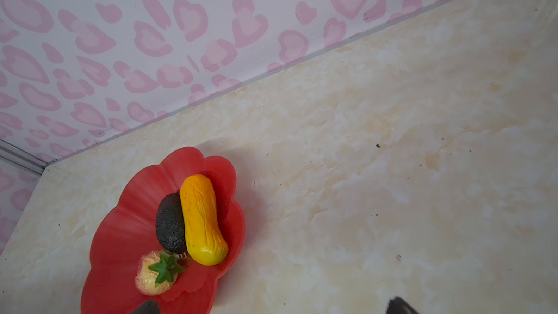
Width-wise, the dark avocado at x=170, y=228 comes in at 39 mm.
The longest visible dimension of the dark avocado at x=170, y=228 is 76 mm.
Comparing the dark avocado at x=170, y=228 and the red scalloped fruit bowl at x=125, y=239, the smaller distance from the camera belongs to the dark avocado.
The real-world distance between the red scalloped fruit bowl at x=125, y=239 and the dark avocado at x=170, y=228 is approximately 111 mm.
